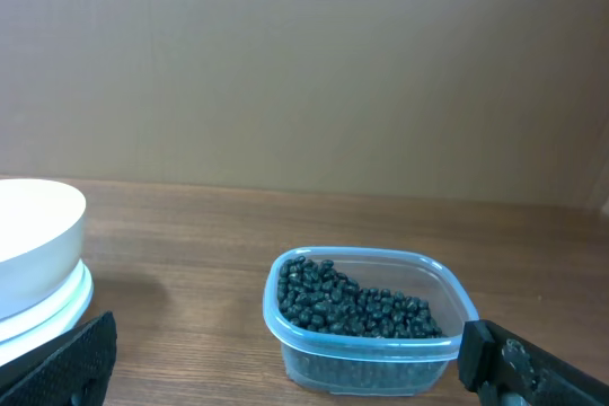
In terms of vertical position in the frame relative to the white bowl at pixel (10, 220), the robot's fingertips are further down.
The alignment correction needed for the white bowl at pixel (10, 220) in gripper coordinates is 29cm to the left and 10cm down.
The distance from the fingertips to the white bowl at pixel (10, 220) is 40cm.
